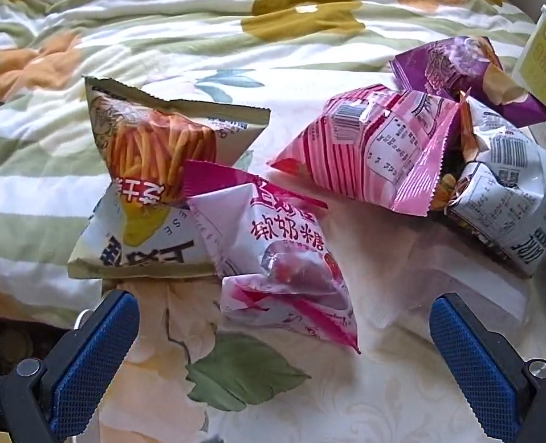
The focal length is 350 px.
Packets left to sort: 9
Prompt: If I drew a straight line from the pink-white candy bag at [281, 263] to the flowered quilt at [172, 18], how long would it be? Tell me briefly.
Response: Around 70.6 centimeters, point to point.

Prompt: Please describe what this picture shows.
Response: Several colourful snack packets lie on a floral-patterned fabric, with two blue-padded gripper fingers visible at the lower edges.

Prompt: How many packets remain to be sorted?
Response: 9 packets

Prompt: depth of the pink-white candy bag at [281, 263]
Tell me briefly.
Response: I'd estimate 16.7 centimeters.

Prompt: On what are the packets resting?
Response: The packets are resting on a fabric with a floral pattern.

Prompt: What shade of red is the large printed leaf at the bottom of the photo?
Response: The leaf is green, not red.

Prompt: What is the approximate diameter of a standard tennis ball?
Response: A standard tennis ball is approximately 6.7 centimetres in diameter.

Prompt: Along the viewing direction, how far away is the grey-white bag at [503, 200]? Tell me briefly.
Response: Roughly 17.7 centimeters.

